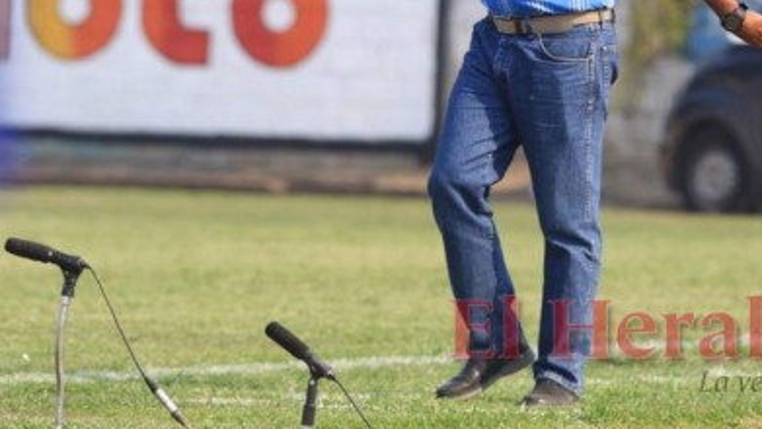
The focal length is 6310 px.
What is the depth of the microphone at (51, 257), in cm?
1632.8
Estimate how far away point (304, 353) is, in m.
15.56
